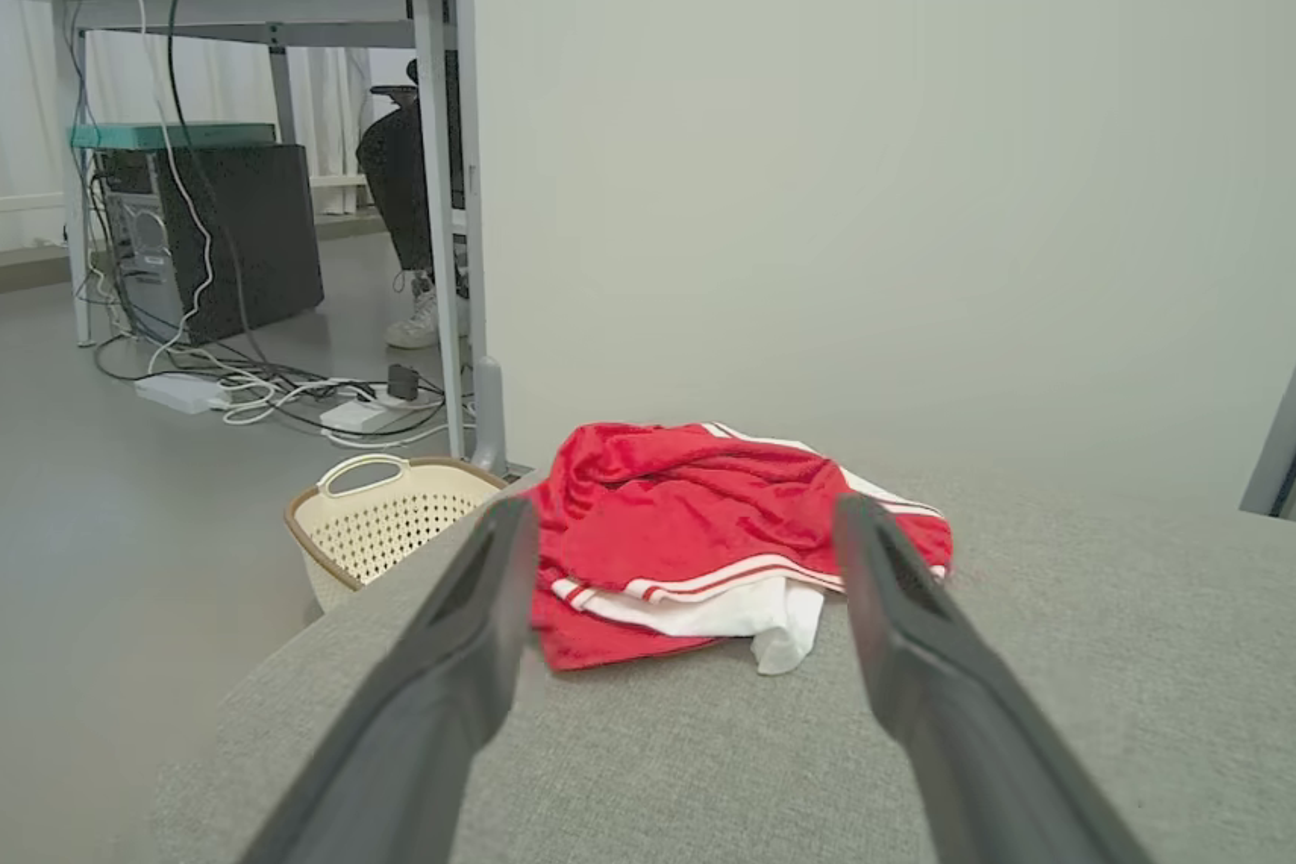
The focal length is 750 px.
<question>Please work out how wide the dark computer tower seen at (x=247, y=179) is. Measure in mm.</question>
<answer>500 millimeters</answer>
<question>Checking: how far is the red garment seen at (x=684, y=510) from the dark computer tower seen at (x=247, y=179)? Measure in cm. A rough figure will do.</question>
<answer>194 centimeters</answer>
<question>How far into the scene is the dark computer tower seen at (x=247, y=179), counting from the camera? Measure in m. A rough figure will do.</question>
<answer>1.80 meters</answer>
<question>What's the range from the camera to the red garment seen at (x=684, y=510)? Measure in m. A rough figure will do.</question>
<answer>0.38 meters</answer>
